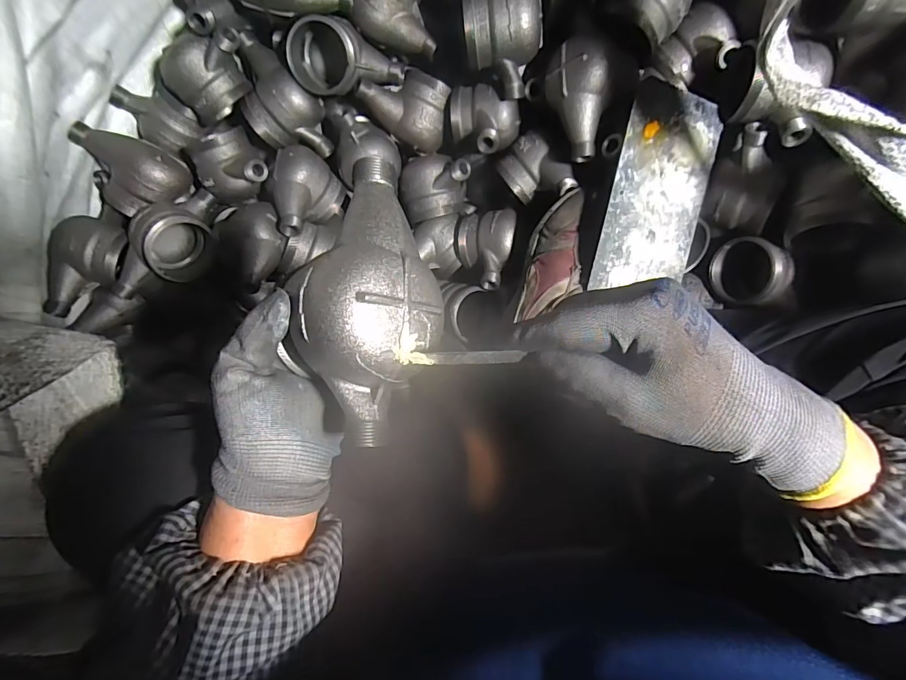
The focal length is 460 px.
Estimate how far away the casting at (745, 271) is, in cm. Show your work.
Edge pixels: (707, 271), (794, 271)
True span ≈ 10.1 cm
Apparent span = 794 - 707 = 87 px
Distance = focal length × true span / apparent span = 460 × 10.1 / 87 = 53.4 cm
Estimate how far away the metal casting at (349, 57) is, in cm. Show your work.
Edge pixels: (307, 15), (394, 84)
True span ≈ 13.2 cm
Apparent span = √((394 - 307)² + (84 - 15)²) = 111 px
Distance = focal length × true span / apparent span = 460 × 13.2 / 111 = 54.7 cm
